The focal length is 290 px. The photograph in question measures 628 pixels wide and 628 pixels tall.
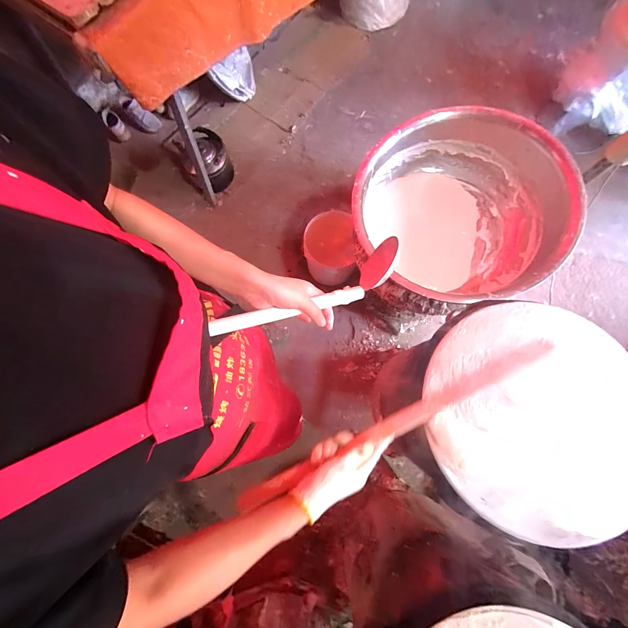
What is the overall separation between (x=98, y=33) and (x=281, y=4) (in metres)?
0.695

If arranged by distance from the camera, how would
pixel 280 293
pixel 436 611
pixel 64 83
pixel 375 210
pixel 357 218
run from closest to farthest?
1. pixel 280 293
2. pixel 436 611
3. pixel 357 218
4. pixel 375 210
5. pixel 64 83

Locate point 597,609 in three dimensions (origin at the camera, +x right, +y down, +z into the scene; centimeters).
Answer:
(70.5, 73.7, 72.5)

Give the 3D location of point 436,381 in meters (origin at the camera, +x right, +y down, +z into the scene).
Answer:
(0.211, 0.118, 0.501)

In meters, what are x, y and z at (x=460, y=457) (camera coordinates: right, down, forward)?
(0.232, 0.228, 0.459)

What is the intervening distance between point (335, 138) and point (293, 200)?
433 millimetres

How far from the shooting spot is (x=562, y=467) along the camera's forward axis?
18.86 inches

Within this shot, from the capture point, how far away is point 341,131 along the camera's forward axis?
5.296ft

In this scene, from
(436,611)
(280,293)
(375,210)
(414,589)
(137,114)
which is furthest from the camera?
(137,114)

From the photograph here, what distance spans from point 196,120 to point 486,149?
4.990ft

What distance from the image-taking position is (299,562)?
1081mm

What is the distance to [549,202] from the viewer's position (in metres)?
0.770

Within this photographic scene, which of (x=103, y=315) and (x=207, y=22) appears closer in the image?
(x=103, y=315)

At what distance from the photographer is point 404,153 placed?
2.788ft

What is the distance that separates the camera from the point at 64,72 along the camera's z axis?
4.164 feet

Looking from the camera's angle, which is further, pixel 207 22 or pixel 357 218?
pixel 207 22

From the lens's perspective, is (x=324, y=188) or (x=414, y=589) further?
(x=324, y=188)

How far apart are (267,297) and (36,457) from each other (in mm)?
262

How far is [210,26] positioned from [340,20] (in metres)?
1.249

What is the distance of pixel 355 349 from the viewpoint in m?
1.344

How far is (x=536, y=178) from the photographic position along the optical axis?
30.92 inches

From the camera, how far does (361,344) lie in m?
1.346

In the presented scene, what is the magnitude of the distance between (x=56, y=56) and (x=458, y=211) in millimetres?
1791
